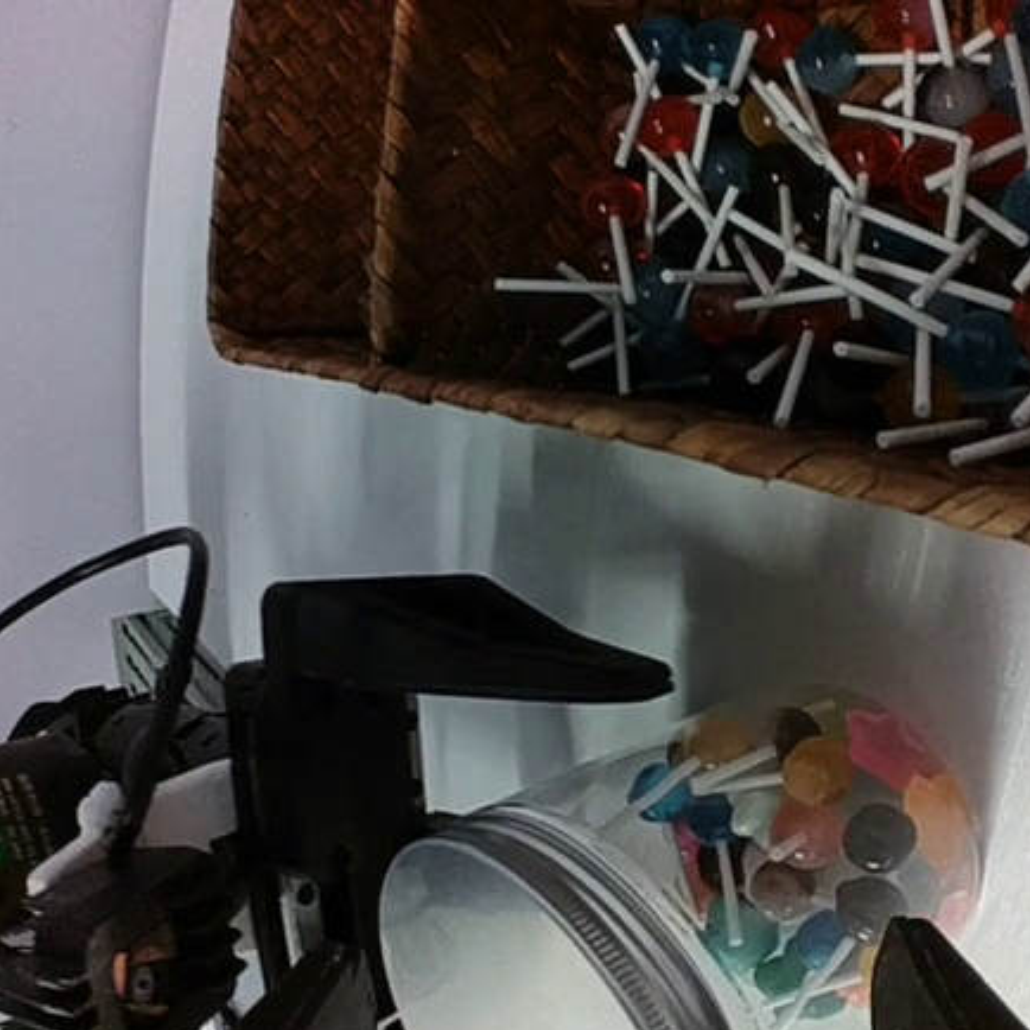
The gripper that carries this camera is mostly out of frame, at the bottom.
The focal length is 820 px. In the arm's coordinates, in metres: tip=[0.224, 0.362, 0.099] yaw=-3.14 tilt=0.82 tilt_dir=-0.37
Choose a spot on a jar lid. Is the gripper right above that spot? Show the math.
Jar lid: at (558, 1009)
Spot straight below the gripper: (867, 796)
Gap right in the picture: about -0.016 m
Gap up in the picture: about -0.018 m
Picture right, in the arm's axes = (cos(yaw), sin(yaw)) = (cos(-3.14), sin(-3.14)) = (-1.000, -0.002)
Picture up, in the arm's axes = (-sin(yaw), cos(yaw)) = (0.002, -1.000)
Move = gap right * picture right + gap up * picture up = -0.016 * (-1.000, -0.002) + (-0.018) * (0.002, -1.000) = (0.016, 0.018) m
Goal = tip + move = (0.224, 0.362) + (0.016, 0.018) = (0.240, 0.380) m
Length of the move = sqrt(0.016^2 + 0.018^2) = 0.024 m
Lined up (within 0.02 m)? 0.024 >= 0.02, so no
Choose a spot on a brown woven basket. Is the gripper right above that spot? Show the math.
Brown woven basket: at (404, 143)
Spot straight below the gripper: (867, 796)
Gap right in the picture: about -0.077 m
Gap up in the picture: about 0.124 m
Picture right, in the arm's axes = (cos(yaw), sin(yaw)) = (cos(-3.14), sin(-3.14)) = (-1.000, -0.002)
Picture up, in the arm's axes = (-sin(yaw), cos(yaw)) = (0.002, -1.000)
Move = gap right * picture right + gap up * picture up = -0.077 * (-1.000, -0.002) + 0.124 * (0.002, -1.000) = (0.077, -0.124) m
Goal = tip + move = (0.224, 0.362) + (0.077, -0.124) = (0.301, 0.238) m
Length of the move = sqrt(0.077^2 + (-0.124)^2) = 0.146 m
Lined up (within 0.02 m)? 0.146 >= 0.02, so no
